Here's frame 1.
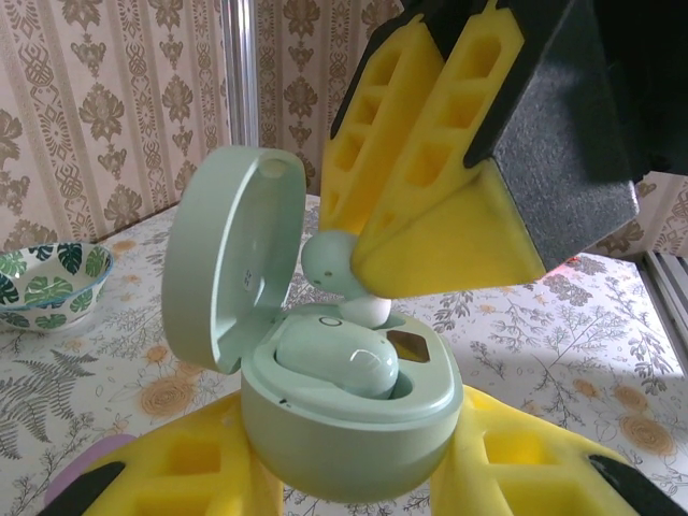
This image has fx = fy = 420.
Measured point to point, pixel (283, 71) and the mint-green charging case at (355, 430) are 0.789 m apart.
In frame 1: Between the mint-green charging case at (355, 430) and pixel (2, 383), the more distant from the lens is pixel (2, 383).
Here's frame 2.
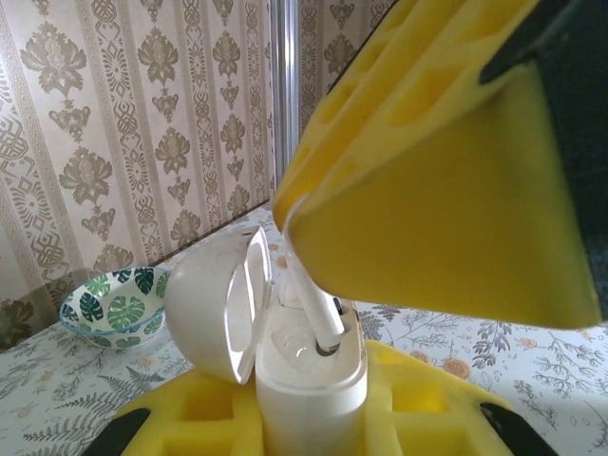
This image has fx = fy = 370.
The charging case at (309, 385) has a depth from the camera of 0.058 m.
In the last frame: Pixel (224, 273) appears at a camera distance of 0.063 m.
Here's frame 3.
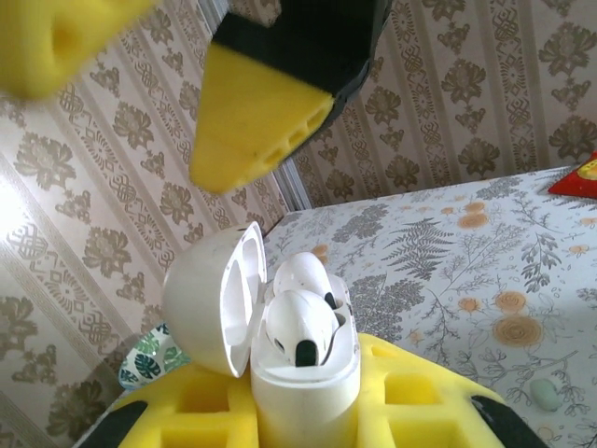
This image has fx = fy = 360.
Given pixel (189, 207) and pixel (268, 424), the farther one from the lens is pixel (189, 207).
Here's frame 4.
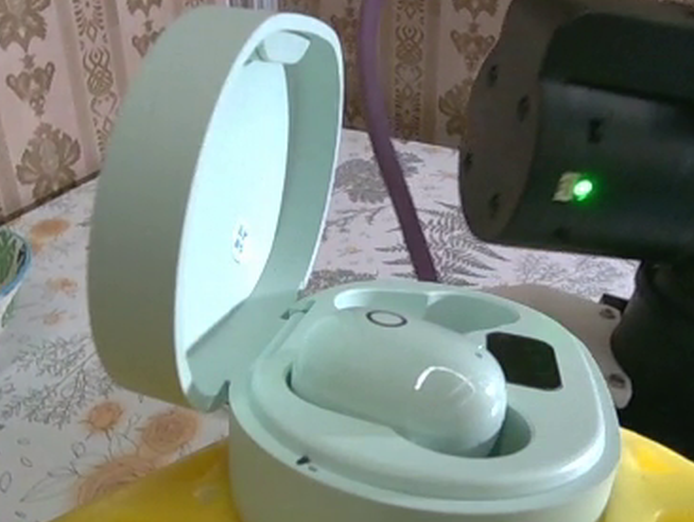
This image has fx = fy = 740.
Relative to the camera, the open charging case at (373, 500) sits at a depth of 0.069 m.
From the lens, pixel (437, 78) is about 0.773 m away.
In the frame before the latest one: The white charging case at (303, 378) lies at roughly 0.059 m from the camera.
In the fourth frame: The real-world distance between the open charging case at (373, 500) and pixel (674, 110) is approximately 0.147 m.
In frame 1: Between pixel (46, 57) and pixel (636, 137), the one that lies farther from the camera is pixel (46, 57).
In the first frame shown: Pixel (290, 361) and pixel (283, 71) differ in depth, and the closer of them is pixel (290, 361).
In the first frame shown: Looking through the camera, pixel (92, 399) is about 0.341 m away.
